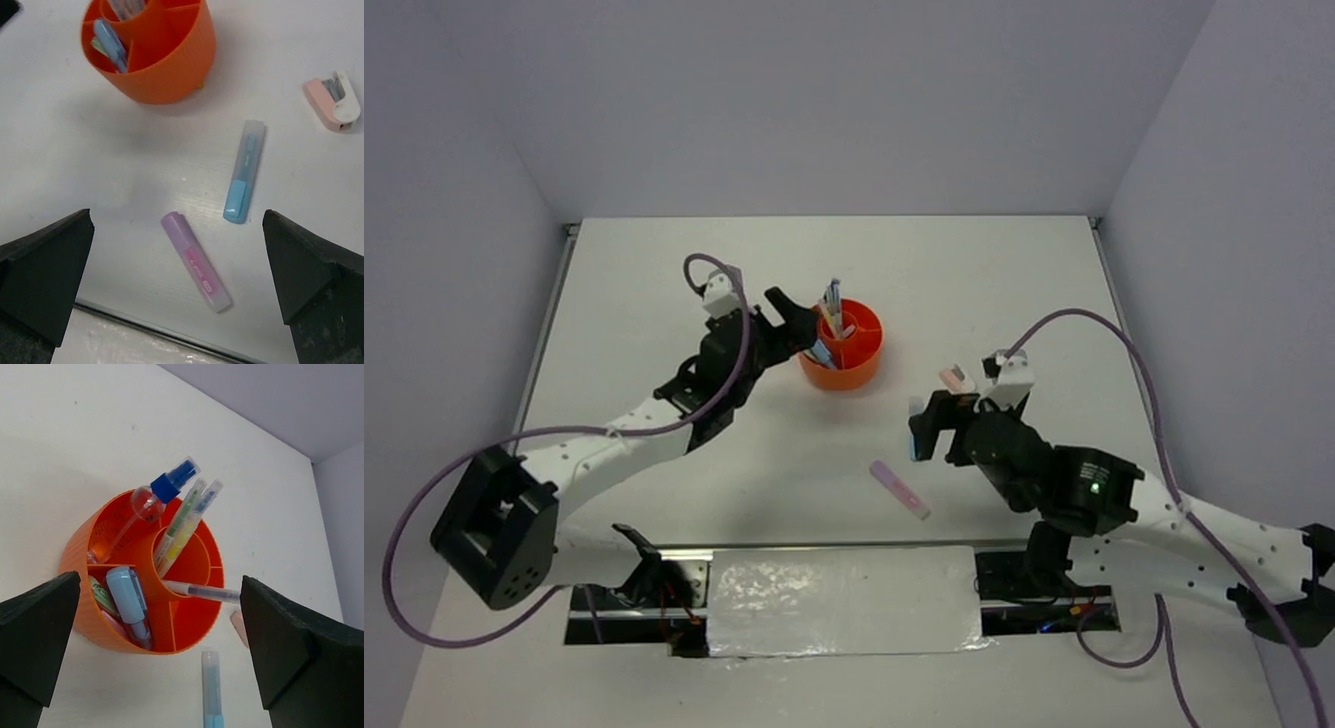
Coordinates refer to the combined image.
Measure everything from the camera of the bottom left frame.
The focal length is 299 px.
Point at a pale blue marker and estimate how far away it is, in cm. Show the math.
Location: (128, 599)
Edge pixels: (119, 612), (145, 603)
Span in pixels = √((145 - 119)² + (612 - 603)²) = 28 px
Actual span ≈ 2.2 cm
Depth = focal length · actual span / span in pixels = 299 · 2.2 / 28 = 23.5 cm
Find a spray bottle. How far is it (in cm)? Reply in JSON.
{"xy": [168, 487], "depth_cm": 24.6}
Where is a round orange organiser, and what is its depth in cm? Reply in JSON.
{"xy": [83, 554], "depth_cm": 22.3}
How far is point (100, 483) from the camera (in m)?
0.358
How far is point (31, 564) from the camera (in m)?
0.286
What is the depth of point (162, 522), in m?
0.315
